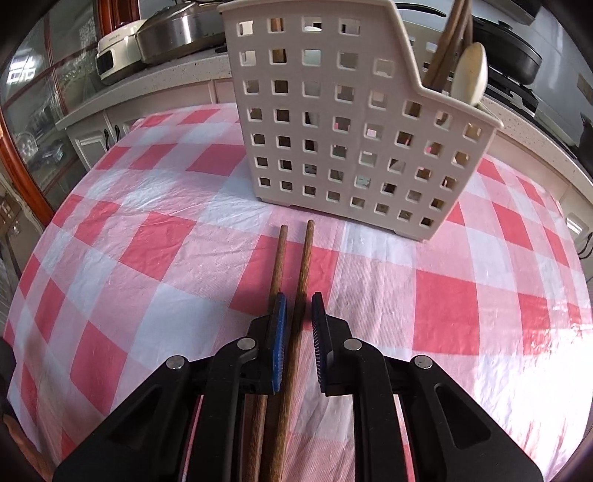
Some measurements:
1. Quick one: depth of the tablecloth near <148, 259>?
Roughly 5.9 inches.
2. What is the depth value of the utensil basket near <344, 122>?
4.2 inches.
3. What's the distance from my viewpoint to pixel <438, 328>?
Its depth is about 4.7 inches.
4. Is pixel <368, 207> nearer to the point the photo was taken from than pixel <371, 130>?
No
